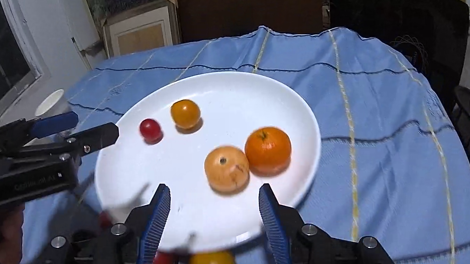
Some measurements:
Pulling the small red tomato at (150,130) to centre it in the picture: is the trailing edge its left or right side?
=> left
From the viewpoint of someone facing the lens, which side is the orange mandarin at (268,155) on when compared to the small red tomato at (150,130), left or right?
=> left
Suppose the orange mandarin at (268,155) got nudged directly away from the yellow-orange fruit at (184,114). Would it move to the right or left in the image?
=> right
